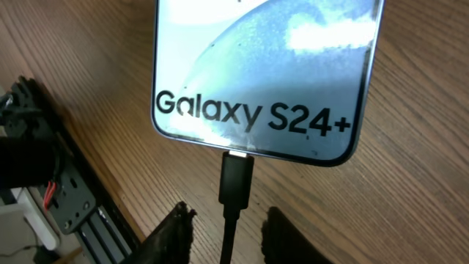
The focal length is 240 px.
**Question:** is the gripper right of the phone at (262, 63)
**Answer:** No

**Question:** At what distance from the camera does the phone appear? A rough figure will do. Don't use digits.
**Answer:** Seventy-eight millimetres

**Question:** Give the up/down error between the gripper's forward axis and the phone, measured in the wrist camera view. A rough figure will do. Don't use digits.
**Answer:** Fifty-nine millimetres up

